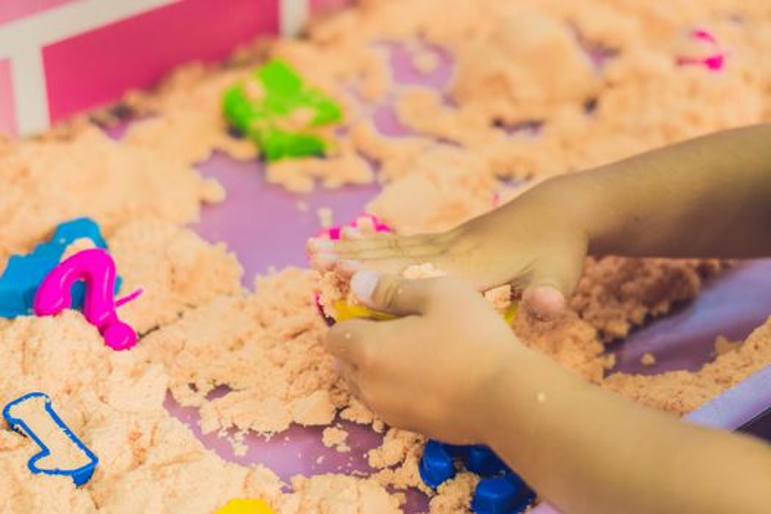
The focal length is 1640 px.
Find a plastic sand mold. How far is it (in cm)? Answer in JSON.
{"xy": [281, 112], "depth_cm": 85.1}
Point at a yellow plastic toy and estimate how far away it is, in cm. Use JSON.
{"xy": [379, 316], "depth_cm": 66.4}
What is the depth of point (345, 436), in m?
0.69
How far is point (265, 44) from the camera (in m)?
0.92
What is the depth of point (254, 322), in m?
0.73
